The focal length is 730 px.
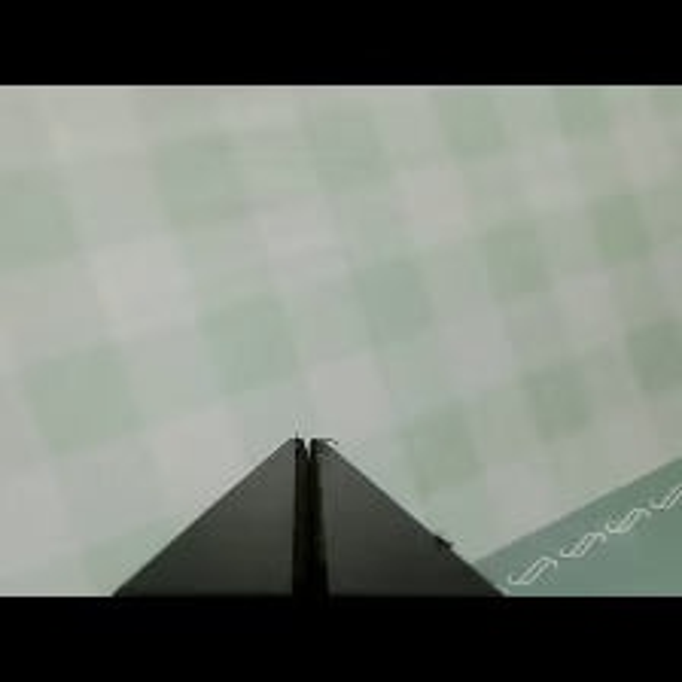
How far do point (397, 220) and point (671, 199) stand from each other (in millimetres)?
194

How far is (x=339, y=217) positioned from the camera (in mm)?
365

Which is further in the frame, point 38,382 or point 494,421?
point 494,421

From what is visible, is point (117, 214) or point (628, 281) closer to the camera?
point (117, 214)

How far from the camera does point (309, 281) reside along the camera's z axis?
1.167ft

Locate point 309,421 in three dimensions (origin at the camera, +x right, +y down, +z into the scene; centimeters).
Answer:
(-0.4, 3.3, 34.8)

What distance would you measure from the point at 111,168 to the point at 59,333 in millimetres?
77

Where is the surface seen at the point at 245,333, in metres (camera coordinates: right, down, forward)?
(-0.034, -0.009, 0.340)

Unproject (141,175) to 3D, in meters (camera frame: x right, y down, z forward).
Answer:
(-0.079, -0.080, 0.330)

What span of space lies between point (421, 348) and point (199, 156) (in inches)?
5.69

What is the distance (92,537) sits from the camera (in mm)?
306

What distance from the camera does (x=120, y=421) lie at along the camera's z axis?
31.5 cm

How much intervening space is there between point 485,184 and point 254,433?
18.9 cm

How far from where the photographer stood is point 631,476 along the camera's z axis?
417mm

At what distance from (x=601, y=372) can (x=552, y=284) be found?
0.192 feet

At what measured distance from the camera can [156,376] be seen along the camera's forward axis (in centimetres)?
32.3

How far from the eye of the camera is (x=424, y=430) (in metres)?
0.37

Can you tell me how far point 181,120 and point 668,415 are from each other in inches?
12.64

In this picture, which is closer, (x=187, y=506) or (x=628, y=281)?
(x=187, y=506)

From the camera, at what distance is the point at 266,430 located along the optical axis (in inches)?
13.37

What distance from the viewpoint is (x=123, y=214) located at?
0.33 m
